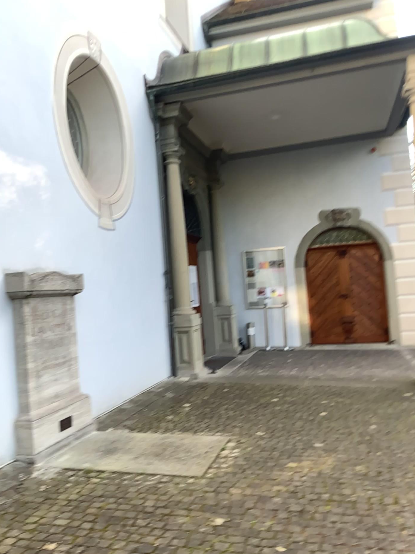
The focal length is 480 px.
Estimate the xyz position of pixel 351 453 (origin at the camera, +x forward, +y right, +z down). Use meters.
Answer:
(3.77, 1.14, 1.39)

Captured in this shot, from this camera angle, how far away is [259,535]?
2.56m

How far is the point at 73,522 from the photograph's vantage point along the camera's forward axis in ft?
9.53

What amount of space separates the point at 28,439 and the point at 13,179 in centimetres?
218

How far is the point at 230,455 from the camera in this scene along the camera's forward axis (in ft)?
12.7

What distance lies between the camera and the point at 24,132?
425 cm

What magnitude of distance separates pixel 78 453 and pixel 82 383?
2.14 ft

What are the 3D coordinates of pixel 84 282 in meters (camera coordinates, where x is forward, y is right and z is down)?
(4.88, -1.26, 0.06)

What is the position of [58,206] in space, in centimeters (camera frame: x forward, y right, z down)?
(462, -146, -69)

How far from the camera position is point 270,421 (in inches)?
185

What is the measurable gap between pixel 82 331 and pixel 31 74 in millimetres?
2410

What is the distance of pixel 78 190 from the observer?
4880 mm

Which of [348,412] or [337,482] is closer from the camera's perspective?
[337,482]

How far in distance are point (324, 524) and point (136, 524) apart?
1086 mm

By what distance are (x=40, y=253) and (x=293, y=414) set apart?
2.95m

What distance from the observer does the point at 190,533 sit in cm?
264

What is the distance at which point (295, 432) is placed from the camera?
4.33 m

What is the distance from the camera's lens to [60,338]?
4.31 meters

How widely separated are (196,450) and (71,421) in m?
1.14
